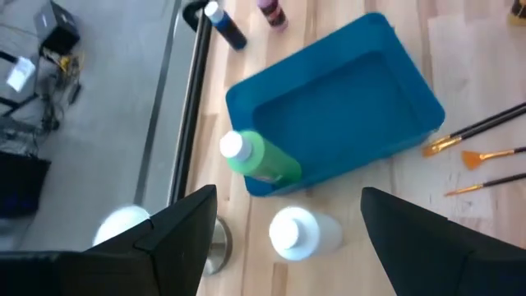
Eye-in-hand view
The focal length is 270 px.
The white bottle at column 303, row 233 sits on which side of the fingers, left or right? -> right
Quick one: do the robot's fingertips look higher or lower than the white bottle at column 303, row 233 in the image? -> higher
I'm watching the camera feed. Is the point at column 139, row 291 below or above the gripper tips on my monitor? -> below
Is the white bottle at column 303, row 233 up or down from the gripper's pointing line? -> down
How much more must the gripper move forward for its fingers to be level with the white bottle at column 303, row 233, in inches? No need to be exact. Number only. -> 4
